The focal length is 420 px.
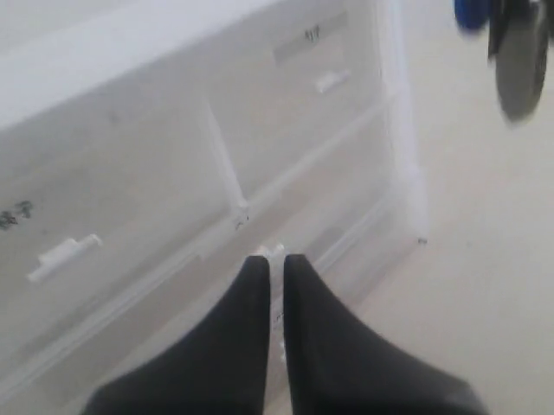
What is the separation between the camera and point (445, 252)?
1.228 feet

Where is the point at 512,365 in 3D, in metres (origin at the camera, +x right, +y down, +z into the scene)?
(0.153, 0.115, 0.279)

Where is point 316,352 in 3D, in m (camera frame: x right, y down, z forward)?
(0.007, 0.026, 0.068)

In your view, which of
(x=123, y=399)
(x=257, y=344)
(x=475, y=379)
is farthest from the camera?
(x=475, y=379)

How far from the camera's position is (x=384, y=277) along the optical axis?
36.8cm

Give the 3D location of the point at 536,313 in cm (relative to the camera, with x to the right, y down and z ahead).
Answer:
(18.5, 8.9, 30.5)

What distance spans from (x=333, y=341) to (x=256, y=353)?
1.3cm

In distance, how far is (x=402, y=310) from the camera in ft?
1.10

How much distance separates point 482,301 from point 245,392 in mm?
320

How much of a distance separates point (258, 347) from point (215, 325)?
0.034 feet

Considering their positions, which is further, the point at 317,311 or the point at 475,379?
the point at 475,379

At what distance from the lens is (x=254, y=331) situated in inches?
3.00

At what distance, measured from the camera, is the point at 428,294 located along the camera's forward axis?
0.34 m

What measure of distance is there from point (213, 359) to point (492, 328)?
300 mm

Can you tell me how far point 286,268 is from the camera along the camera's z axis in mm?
107

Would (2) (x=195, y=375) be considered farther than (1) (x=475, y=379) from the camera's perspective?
No

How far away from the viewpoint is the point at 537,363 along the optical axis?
0.904ft

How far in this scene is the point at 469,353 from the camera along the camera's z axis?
0.29 metres

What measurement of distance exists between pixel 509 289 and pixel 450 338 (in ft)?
0.21

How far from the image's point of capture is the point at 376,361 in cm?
6.6

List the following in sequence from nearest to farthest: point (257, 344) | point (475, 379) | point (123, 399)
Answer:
point (123, 399) → point (257, 344) → point (475, 379)

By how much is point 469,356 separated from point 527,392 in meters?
0.04
